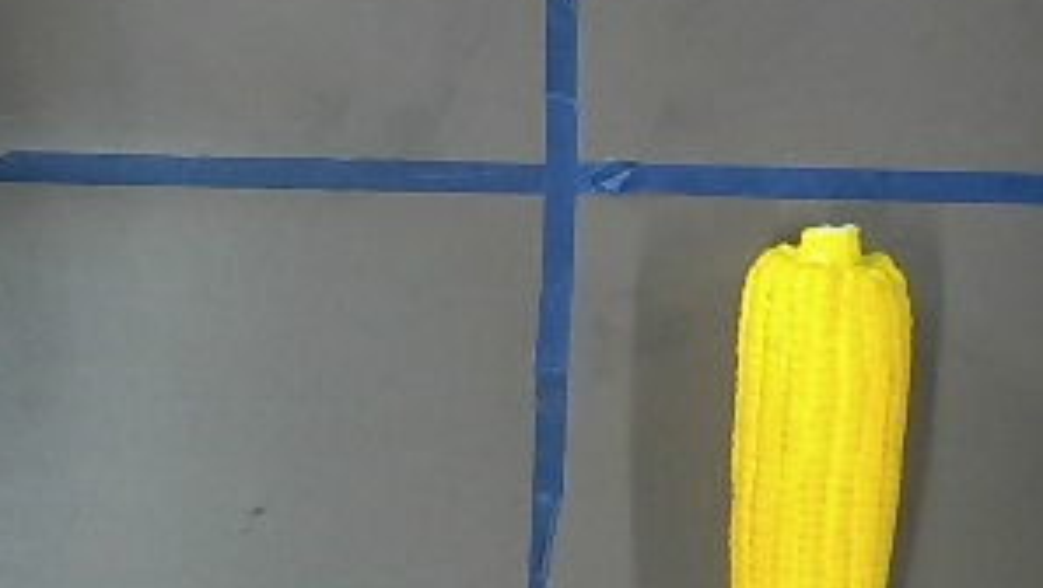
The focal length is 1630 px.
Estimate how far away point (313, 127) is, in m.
0.509
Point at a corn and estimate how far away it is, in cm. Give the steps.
Location: (824, 344)
Edge pixels: (734, 527), (895, 536)
Apparent size = sqrt((895 - 734)^2 + (536 - 527)^2) = 161 px
Actual size ≈ 4.7 cm
Depth = focal length * actual size / apparent size = 1630 * 4.7 / 161 = 47.6 cm
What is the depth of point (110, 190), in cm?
51.0
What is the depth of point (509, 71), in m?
0.508
